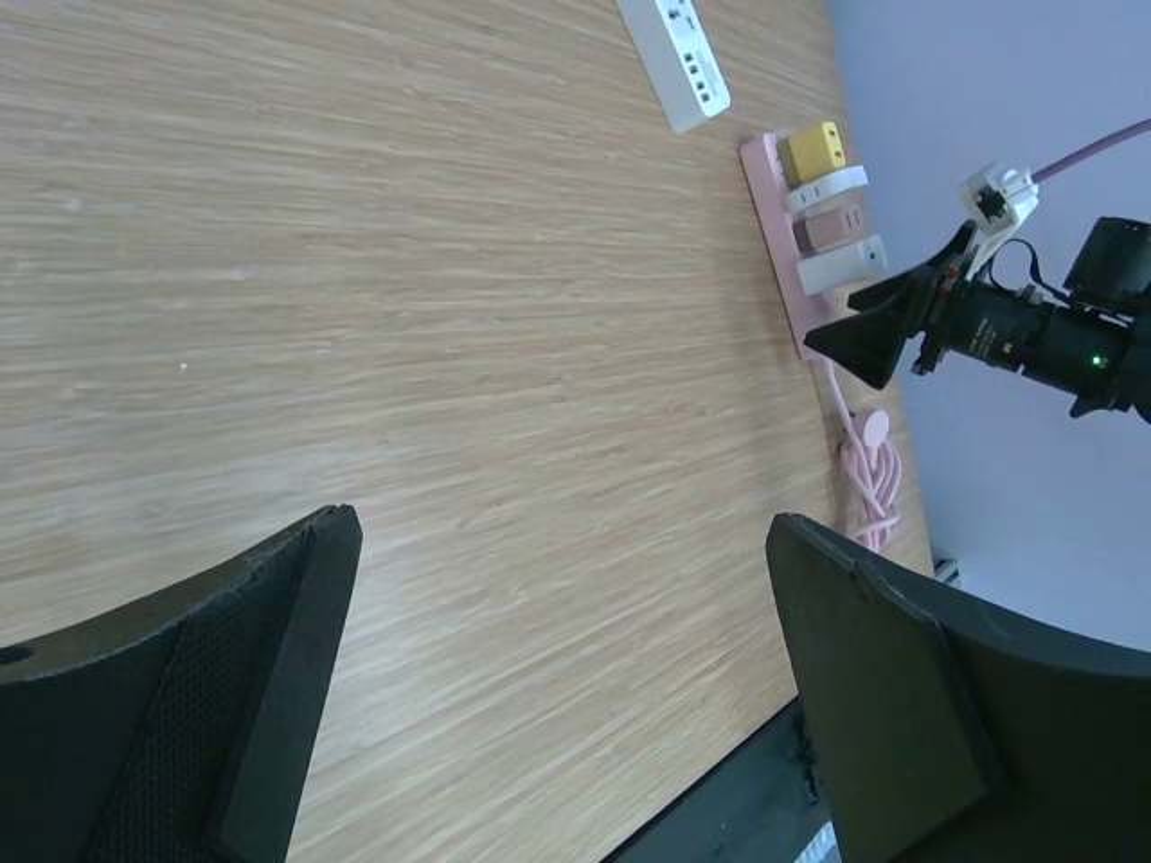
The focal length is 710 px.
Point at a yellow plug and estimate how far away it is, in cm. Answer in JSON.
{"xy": [813, 151], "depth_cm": 58.8}
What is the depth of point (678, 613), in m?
0.49
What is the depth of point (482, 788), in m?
0.36
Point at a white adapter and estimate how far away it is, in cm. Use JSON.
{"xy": [666, 27], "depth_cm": 51.2}
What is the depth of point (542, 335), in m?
0.43
